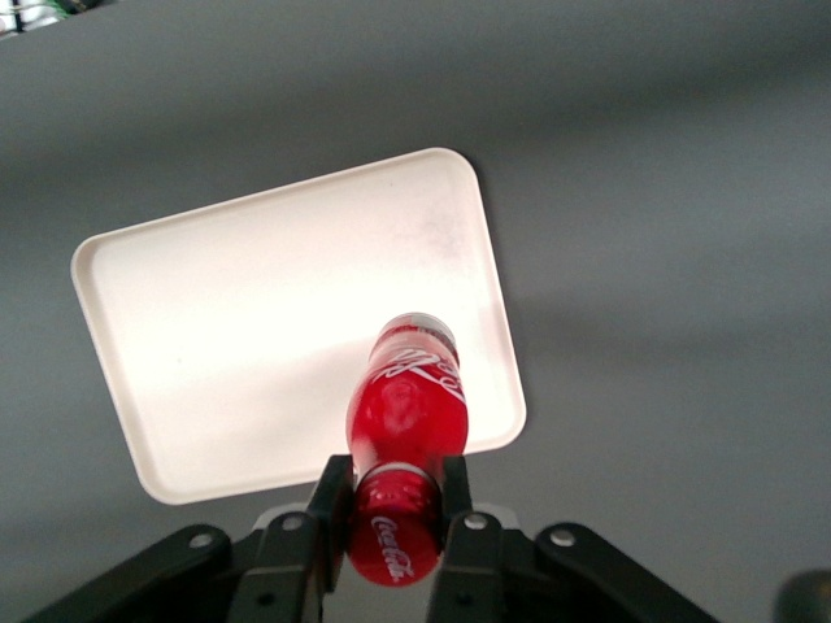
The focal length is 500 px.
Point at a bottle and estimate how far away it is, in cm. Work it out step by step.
Location: (408, 409)
Endpoints: (349, 449), (462, 449)
Apparent size = 462 − 349 = 113 px
Real size ≈ 4.1 cm
Distance = focal length × real size ÷ apparent size = 500 × 4.1 ÷ 113 = 18.1 cm
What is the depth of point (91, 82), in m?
0.431
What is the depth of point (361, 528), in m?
0.133
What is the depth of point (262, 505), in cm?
48.3
